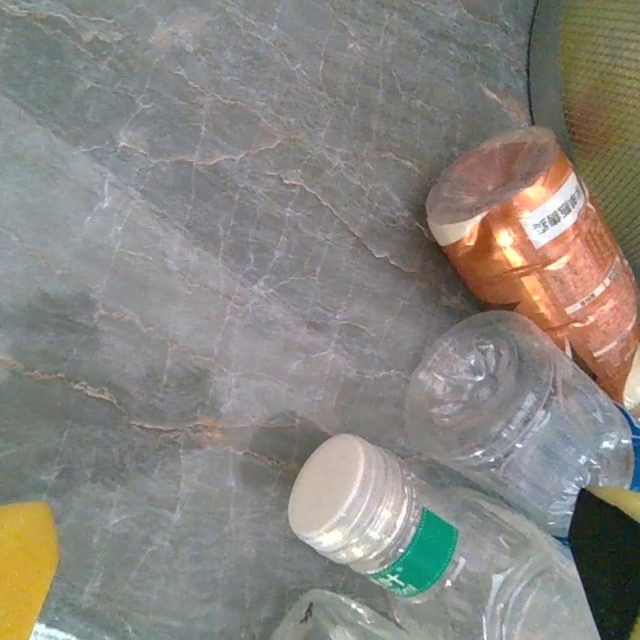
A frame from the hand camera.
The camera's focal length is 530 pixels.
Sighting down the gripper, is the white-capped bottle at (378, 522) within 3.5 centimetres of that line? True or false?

False

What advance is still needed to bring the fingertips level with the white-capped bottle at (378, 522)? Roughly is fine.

The remaining forward travel before the fingers are even with the white-capped bottle at (378, 522) is 6 centimetres.

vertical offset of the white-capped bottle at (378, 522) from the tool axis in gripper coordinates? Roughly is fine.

The up/down move of the end effector in its own frame that lines it up with the white-capped bottle at (378, 522) is 6 centimetres down.

